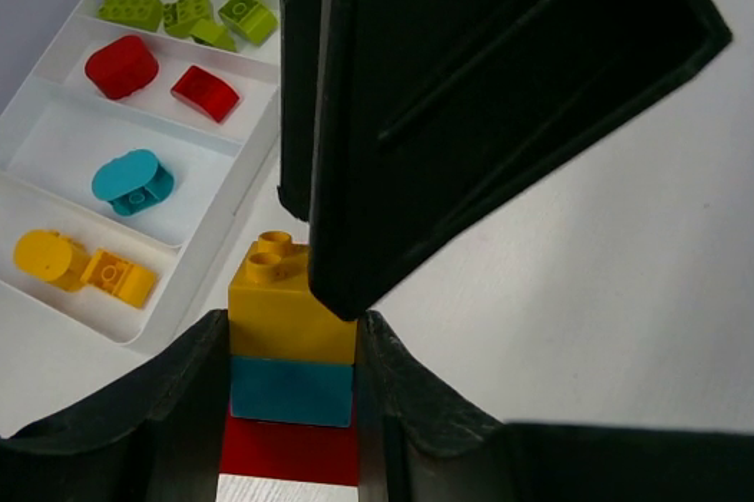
Question: Which half of the picture (left or right) would you mask so that the wide lime green brick at (139, 12) disappears? Answer in JSON.
Answer: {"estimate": "left"}

Question: A puck slides from the red lego at (121, 69) horizontally toward the left border of the image. Will it go over the image's central vertical line? Answer in JSON.
Answer: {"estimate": "no"}

